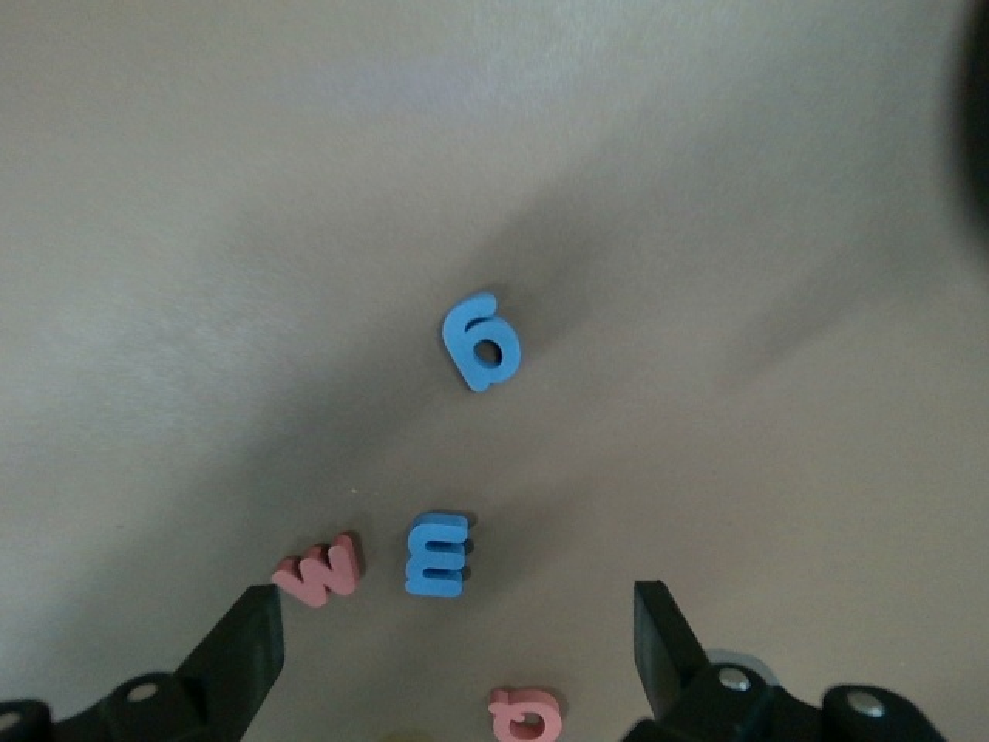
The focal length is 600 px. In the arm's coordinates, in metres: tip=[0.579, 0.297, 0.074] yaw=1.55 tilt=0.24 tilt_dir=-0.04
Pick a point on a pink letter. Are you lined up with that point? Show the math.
Pink letter: pixel (510, 707)
Spot straight below the gripper: (469, 454)
Error right in the image ~ 0.017 m
Error up in the image ~ -0.130 m
Image right, in the arm's axes = (cos(yaw), sin(yaw)) = (cos(1.55), sin(1.55)) = (0.021, 1.000)
Image up, in the arm's axes = (-sin(yaw), cos(yaw)) = (-1.000, 0.021)
Move = error right * image right + error up * image up = 0.017 * (0.021, 1.000) + (-0.130) * (-1.000, 0.021) = (0.130, 0.014) m
New position = tip + move = (0.579, 0.297) + (0.130, 0.014) = (0.709, 0.311) m
Length of the move = sqrt(0.130**2 + 0.014**2) = 0.131 m
Lined up (within 0.02 m)? 0.131 >= 0.02, so no
